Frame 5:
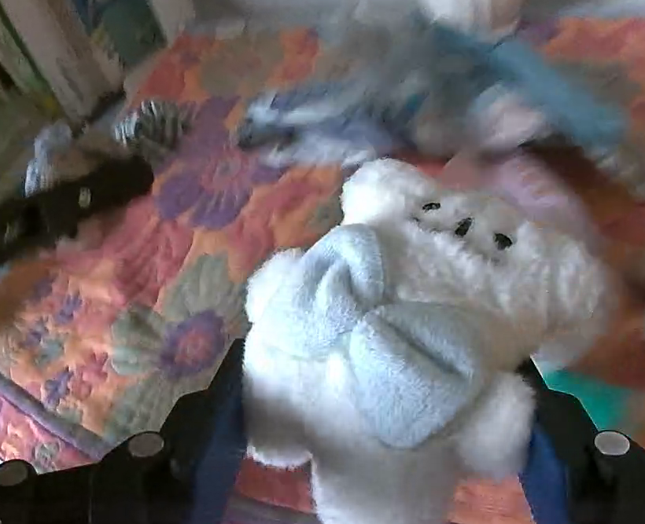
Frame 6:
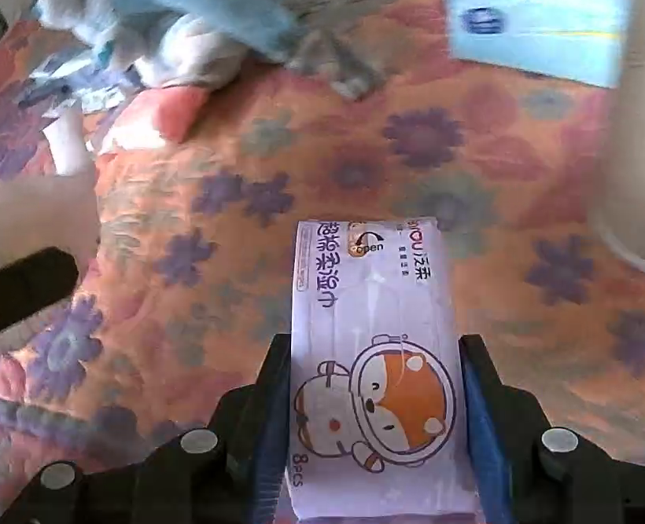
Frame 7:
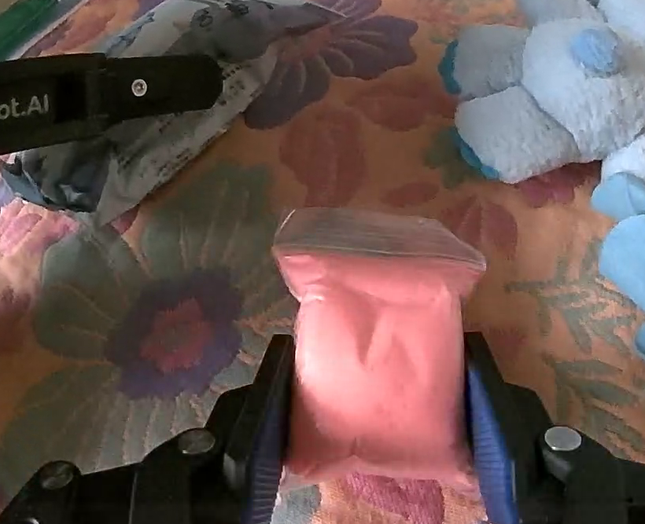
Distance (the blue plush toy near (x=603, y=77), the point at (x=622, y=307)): 70mm.
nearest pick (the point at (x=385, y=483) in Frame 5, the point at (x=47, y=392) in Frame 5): The point at (x=385, y=483) in Frame 5.
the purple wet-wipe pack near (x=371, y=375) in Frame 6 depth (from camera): 103mm.
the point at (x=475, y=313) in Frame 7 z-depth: 130mm.
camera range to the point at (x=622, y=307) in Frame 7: 124mm.
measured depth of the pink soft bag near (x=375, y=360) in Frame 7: 102mm.
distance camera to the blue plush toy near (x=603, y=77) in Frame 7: 120mm.
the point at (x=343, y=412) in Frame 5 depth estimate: 91mm.
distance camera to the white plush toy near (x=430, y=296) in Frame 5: 100mm.
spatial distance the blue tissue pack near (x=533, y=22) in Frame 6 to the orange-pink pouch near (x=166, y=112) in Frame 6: 210mm.
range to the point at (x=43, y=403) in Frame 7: 130mm.
